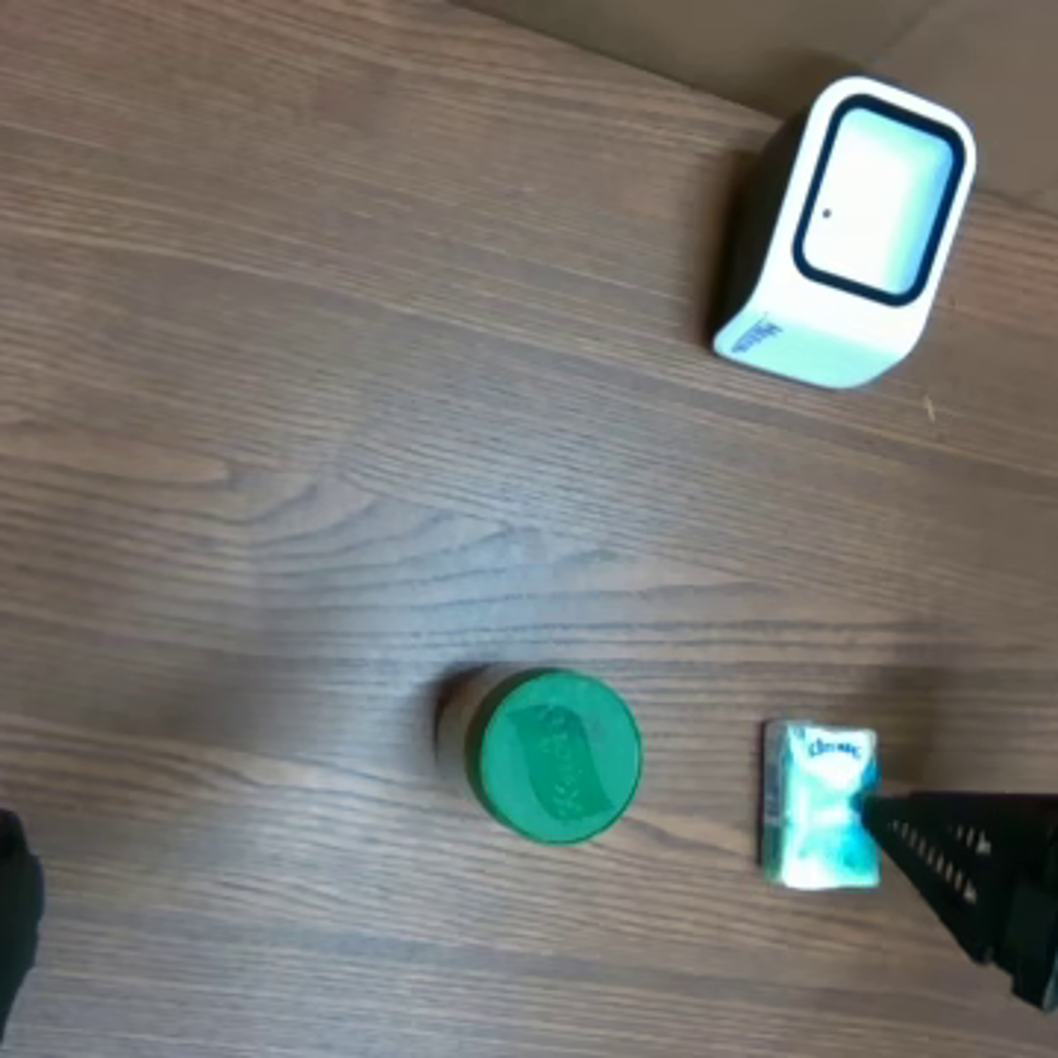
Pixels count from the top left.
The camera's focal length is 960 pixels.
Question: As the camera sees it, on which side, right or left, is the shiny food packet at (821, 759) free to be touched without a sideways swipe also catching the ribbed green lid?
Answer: right

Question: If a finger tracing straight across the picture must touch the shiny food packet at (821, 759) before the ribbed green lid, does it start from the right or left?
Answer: right

